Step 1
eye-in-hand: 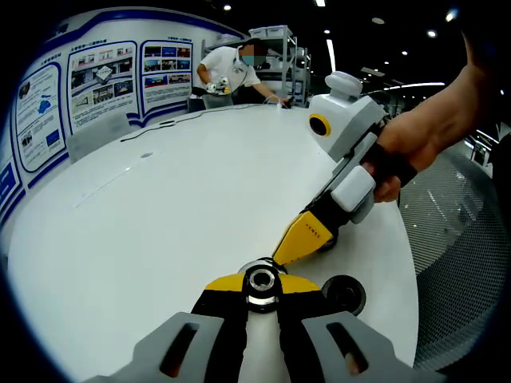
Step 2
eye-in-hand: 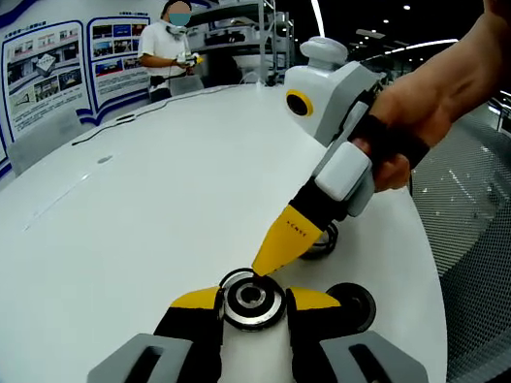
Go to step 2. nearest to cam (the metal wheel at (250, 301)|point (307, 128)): The metal wheel at (250, 301)
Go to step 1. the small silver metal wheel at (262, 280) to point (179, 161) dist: 0.33 meters
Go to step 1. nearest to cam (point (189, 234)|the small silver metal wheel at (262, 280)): The small silver metal wheel at (262, 280)
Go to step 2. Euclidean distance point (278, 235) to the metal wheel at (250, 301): 0.05 meters
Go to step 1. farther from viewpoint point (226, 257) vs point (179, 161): Point (179, 161)
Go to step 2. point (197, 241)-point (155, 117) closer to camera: Point (197, 241)
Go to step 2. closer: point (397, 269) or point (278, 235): Point (278, 235)
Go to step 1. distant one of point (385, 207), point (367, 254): Point (385, 207)
